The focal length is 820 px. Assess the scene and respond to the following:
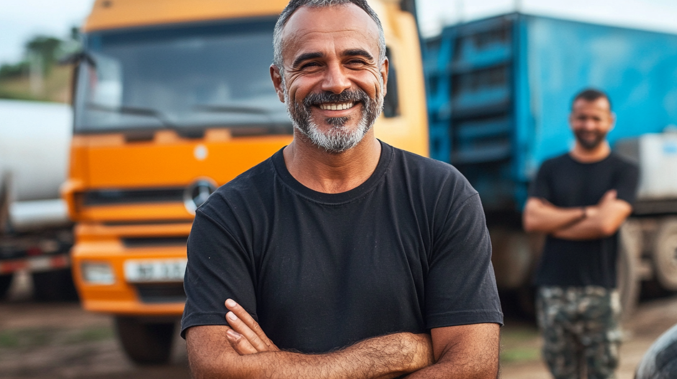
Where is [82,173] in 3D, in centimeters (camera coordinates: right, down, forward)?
(-194, -12, 626)

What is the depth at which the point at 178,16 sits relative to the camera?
5.99 meters

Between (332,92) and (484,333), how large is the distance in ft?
2.20

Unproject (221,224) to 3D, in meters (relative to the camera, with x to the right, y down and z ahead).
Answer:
(-0.27, 0.08, 1.91)

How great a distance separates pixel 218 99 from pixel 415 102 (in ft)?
4.83

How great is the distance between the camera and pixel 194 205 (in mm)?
5998

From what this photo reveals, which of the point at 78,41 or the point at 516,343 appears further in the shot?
the point at 516,343

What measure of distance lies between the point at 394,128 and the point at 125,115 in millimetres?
1981

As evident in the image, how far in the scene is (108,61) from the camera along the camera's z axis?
6.15 m

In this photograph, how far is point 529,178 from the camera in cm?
777

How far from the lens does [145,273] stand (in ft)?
19.9

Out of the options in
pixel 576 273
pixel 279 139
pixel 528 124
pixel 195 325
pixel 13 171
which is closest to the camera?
pixel 195 325

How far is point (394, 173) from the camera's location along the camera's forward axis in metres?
2.00

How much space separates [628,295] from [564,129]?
1.75 m

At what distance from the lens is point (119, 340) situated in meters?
7.21

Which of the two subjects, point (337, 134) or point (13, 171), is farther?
point (13, 171)

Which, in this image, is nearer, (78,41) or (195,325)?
(195,325)

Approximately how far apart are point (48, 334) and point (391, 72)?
5.54 m

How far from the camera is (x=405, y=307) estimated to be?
1910 millimetres

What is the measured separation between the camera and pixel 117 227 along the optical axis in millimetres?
6220

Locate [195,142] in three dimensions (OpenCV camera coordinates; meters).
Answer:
(-1.02, -0.34, 5.92)

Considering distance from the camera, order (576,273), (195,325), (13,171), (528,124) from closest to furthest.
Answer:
(195,325), (576,273), (528,124), (13,171)

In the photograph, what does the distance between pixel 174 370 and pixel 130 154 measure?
2.19 meters
